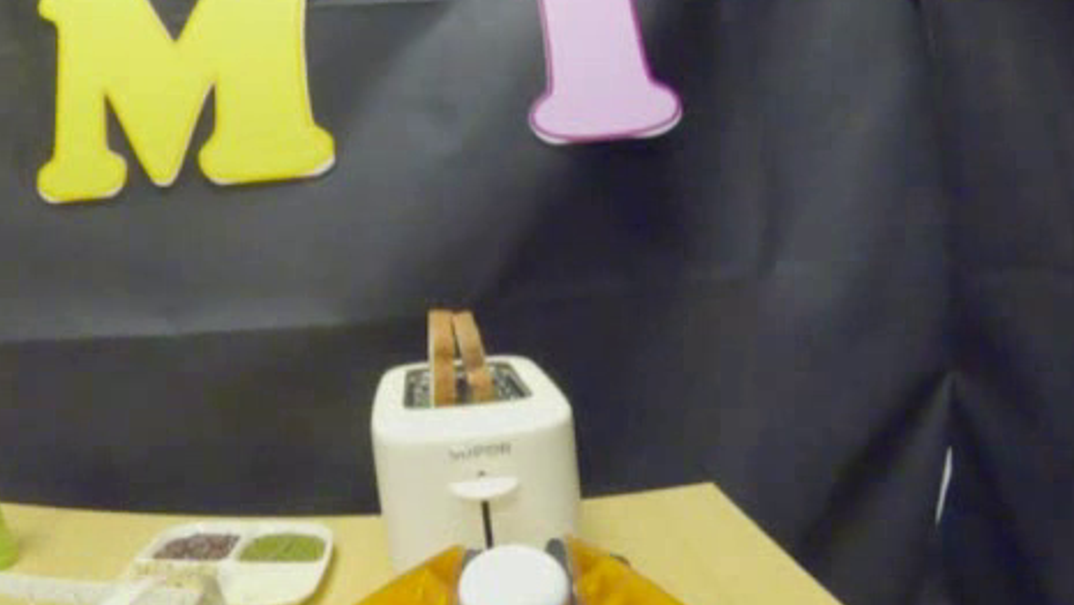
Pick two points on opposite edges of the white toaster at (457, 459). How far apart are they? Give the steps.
Real size: about 11.1 cm
Edges: (377, 471), (574, 443)
Size in pixels = sqrt((574 - 377)^2 + (471 - 443)^2) = 199 px
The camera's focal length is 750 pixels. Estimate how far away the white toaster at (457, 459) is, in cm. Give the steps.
Distance from the camera = focal length * real size / size in pixels = 750 * 11.1 / 199 = 41.8 cm
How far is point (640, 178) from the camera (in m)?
0.78
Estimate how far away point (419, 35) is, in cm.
76.5
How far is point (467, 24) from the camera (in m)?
0.77
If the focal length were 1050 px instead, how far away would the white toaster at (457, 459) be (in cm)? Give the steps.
Distance from the camera = focal length * real size / size in pixels = 1050 * 11.1 / 199 = 58.6 cm
